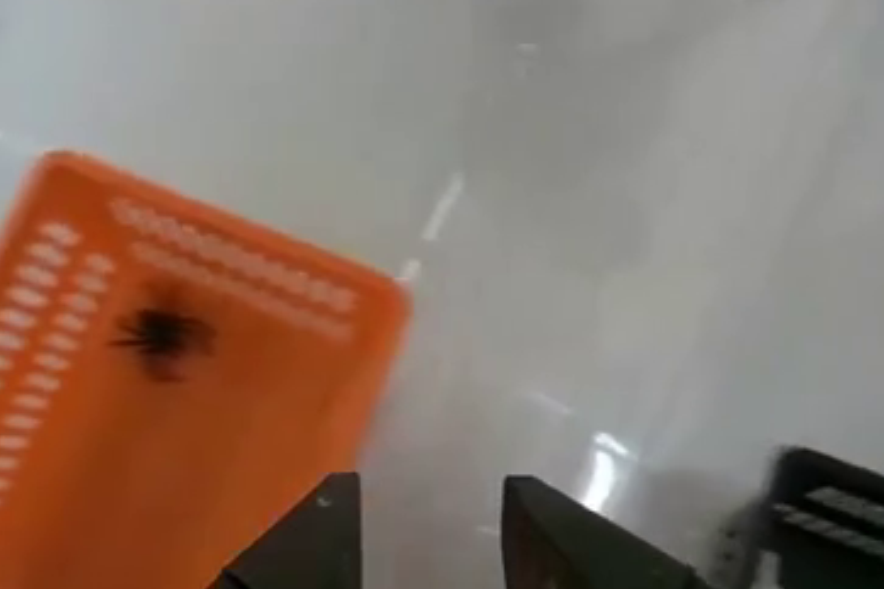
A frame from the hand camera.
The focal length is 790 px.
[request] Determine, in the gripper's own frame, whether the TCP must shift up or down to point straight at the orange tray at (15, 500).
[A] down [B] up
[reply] [A] down
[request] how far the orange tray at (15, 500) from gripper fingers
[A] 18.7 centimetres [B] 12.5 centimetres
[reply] [A] 18.7 centimetres
